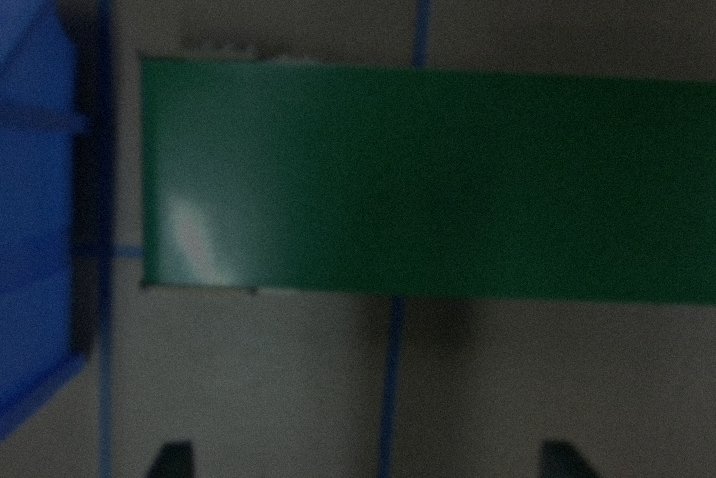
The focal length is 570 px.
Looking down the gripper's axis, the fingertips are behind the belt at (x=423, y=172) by 9 inches.
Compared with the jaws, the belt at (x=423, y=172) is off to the right.
